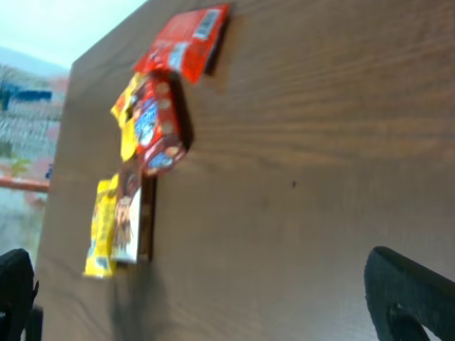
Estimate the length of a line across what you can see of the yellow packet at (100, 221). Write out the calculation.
Real size ≈ 17.3 cm
Edges: (98, 277), (102, 181)
Size in pixels = sqrt((102 - 98)^2 + (277 - 181)^2) = 96 px
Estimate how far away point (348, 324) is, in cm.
25.6
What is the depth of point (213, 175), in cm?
41.2
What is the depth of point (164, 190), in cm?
48.8
